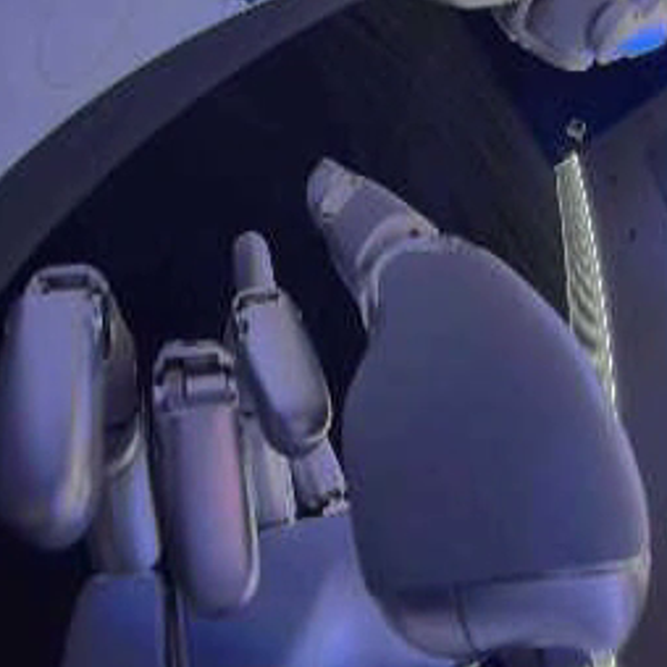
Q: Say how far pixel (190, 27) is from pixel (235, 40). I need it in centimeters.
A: 11.8 centimeters
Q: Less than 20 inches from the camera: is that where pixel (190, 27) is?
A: yes
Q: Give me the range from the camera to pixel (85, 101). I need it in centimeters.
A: 16.8 centimeters
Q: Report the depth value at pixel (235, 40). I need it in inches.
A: 12.5 inches
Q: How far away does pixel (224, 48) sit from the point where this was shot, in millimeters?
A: 312 millimeters
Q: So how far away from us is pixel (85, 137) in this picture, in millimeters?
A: 207 millimeters
